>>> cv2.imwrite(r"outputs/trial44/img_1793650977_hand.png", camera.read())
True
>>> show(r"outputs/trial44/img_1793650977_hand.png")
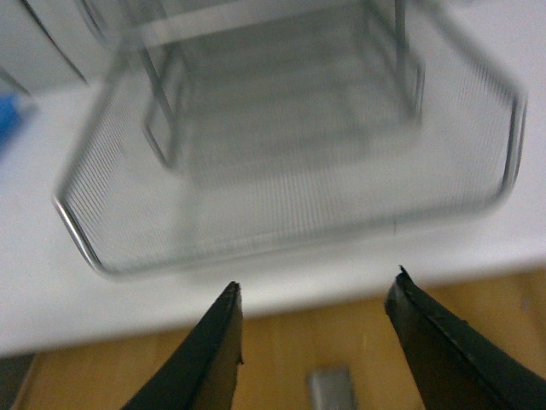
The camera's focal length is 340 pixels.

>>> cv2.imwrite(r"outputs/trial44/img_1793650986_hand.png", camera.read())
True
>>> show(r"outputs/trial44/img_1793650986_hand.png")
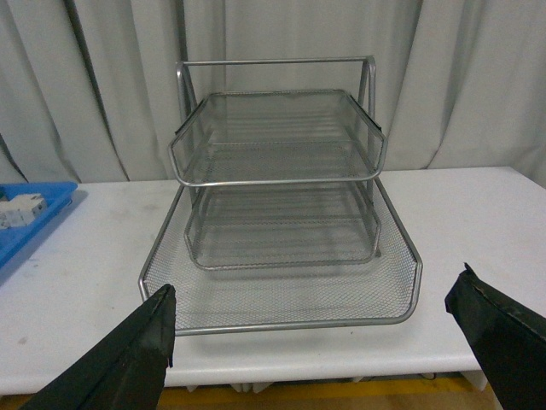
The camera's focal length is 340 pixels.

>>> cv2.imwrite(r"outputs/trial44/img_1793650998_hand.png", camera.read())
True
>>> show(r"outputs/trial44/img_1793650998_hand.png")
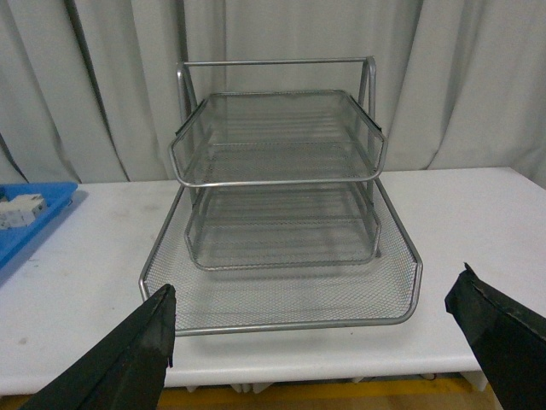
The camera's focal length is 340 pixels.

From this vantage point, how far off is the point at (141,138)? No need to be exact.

Roughly 0.71 metres.

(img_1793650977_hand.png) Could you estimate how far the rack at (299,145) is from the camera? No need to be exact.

I'd say 0.38 metres.

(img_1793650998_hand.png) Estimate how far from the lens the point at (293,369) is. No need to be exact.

Roughly 0.36 metres.

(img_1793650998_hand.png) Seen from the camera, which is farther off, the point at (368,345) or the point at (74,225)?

It would be the point at (74,225).

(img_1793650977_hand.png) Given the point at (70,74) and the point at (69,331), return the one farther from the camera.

The point at (70,74), by depth.

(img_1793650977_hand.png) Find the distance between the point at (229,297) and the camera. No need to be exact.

0.09 metres from the camera.

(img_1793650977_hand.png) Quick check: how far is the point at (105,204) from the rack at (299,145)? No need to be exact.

That's roughly 0.22 metres.

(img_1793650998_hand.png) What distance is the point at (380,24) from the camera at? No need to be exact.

0.59 metres or so.

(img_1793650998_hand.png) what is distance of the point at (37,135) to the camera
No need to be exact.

It's roughly 0.69 metres from the lens.

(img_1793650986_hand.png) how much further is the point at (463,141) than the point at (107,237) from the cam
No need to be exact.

By about 0.13 metres.

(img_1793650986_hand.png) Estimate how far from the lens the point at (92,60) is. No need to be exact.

I'd say 0.61 metres.

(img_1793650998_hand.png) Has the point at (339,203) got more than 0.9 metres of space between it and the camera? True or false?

False.

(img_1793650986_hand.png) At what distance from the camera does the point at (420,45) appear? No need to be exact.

Maybe 0.62 metres.

